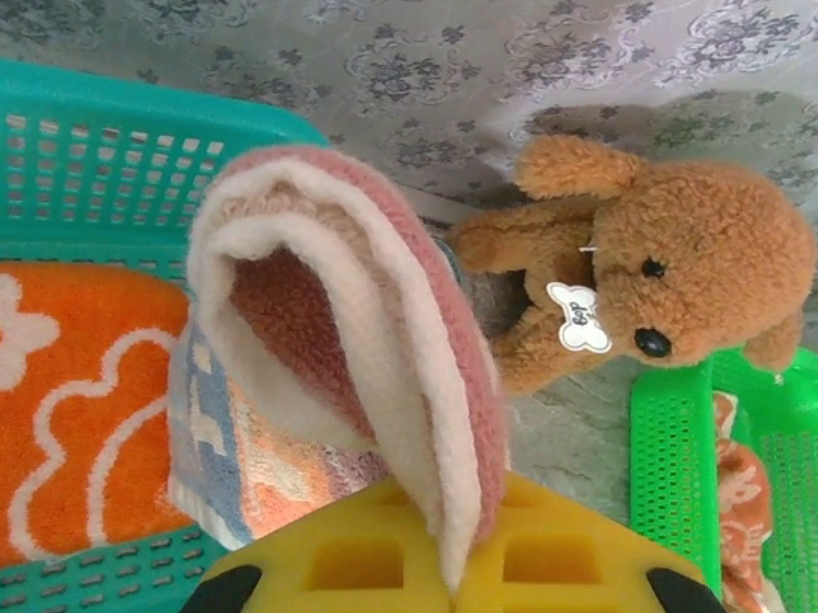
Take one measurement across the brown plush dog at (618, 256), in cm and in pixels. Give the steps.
True size ≈ 22.1 cm
Edges: (469, 270), (813, 240)
Size in the image = √((813 − 469)² + (270 − 240)²) = 345 px
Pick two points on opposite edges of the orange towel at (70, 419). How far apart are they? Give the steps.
True size ≈ 12.8 cm
Edges: (70, 264), (70, 551)
Size in the image = 551 − 264 = 287 px
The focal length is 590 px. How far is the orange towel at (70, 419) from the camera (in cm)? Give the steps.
Depth = focal length × true size ÷ size in the image = 590 × 12.8 ÷ 287 = 26.3 cm
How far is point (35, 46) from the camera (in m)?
0.300
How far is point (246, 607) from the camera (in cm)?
5.7
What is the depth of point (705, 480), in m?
0.417
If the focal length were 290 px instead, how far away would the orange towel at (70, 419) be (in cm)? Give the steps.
Depth = focal length × true size ÷ size in the image = 290 × 12.8 ÷ 287 = 12.9 cm
